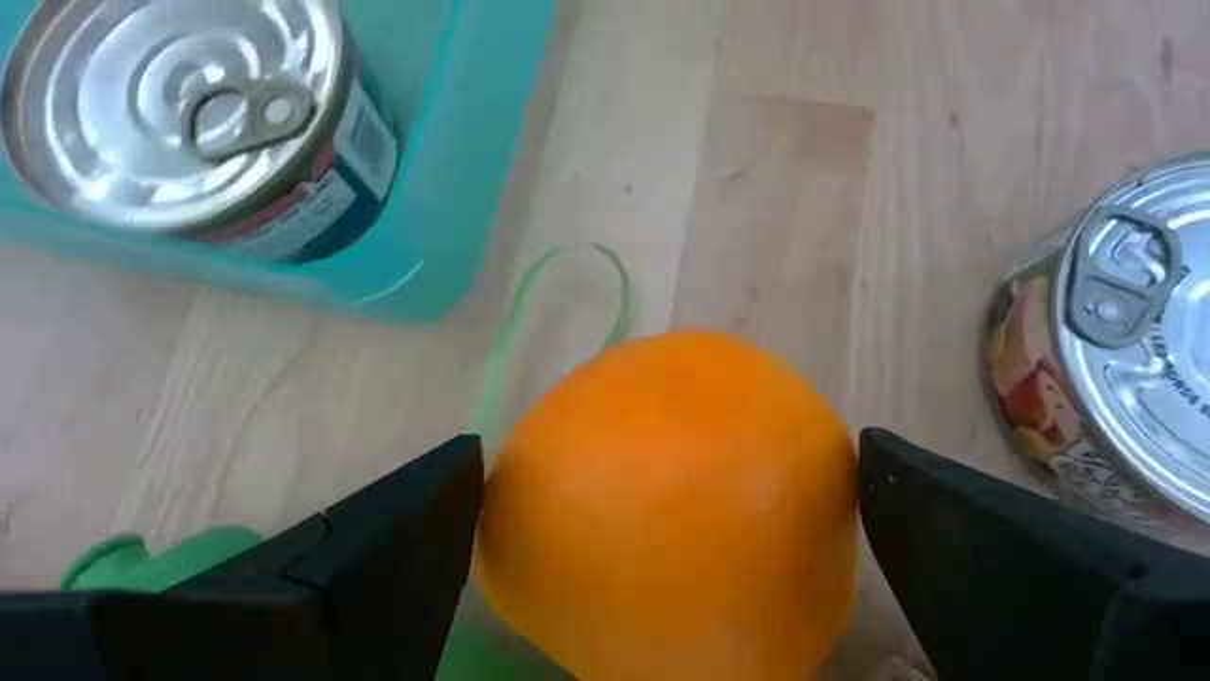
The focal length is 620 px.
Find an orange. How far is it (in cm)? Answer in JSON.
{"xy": [660, 511], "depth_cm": 9.2}
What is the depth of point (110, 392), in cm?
17.6
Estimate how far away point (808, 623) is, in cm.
9.8
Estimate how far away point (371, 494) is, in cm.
8.0
